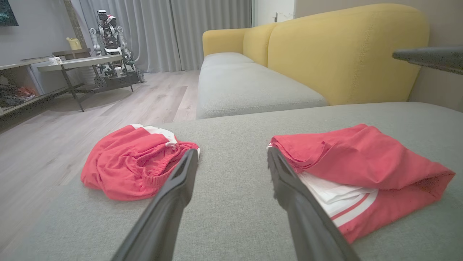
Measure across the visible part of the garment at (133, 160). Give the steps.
True span ≈ 15.4 cm
Endpoints: (103, 190), (166, 130)
Span in pixels = √((166 − 103)² + (190 − 130)²) = 87 px
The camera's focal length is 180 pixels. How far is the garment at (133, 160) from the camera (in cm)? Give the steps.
Depth = focal length × true span / span in pixels = 180 × 15.4 / 87 = 31.9 cm
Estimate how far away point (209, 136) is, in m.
0.411
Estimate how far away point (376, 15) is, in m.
0.580
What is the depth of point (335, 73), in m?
0.739
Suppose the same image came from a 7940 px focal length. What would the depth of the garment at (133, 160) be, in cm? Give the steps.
Depth = focal length × true span / span in pixels = 7940 × 15.4 / 87 = 1405.5 cm
